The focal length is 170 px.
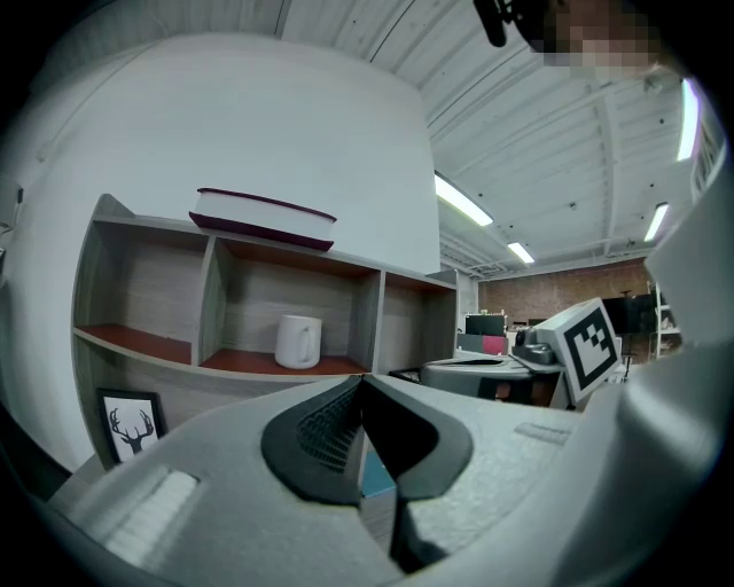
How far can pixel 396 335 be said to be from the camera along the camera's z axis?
505 millimetres

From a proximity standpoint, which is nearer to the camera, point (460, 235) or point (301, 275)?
point (301, 275)

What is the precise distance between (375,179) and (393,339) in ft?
1.754

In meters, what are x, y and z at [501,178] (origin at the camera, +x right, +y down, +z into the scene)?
(1.729, -1.435, 1.610)

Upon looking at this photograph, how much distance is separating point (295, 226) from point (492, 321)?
104.62 inches

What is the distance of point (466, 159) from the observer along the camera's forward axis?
1518 mm

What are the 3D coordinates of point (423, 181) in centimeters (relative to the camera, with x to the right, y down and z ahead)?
(25.5, -47.6, 65.4)

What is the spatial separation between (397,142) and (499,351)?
2.421 m

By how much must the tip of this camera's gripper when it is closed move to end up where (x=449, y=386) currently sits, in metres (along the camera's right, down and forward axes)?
(0.069, 0.034, 0.028)

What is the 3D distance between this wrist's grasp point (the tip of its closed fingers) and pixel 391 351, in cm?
41.0

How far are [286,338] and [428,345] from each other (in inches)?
16.53

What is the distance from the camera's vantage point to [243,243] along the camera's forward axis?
0.247 meters

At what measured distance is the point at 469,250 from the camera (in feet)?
11.344

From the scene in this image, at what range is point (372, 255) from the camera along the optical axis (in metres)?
0.494

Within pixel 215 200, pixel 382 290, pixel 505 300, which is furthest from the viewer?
pixel 505 300

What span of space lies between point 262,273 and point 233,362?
0.667 feet

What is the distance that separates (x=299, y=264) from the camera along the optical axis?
1.179 feet

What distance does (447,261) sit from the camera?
13.748ft

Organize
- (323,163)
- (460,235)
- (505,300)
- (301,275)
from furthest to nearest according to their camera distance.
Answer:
(505,300), (460,235), (323,163), (301,275)

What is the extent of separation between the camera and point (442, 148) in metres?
1.450

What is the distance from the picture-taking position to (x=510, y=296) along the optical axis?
4053mm

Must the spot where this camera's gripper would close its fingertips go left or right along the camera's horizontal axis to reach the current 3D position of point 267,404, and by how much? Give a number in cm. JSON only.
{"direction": "left", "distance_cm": 5.0}

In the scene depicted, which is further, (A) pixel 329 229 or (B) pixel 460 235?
(B) pixel 460 235

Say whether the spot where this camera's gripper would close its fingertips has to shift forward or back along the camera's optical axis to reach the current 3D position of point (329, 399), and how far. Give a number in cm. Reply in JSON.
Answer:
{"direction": "back", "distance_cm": 3.9}

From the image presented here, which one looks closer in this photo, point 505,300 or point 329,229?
point 329,229

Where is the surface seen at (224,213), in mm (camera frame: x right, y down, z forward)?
(-197, -110, 191)

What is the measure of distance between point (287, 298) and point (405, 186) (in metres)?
0.580
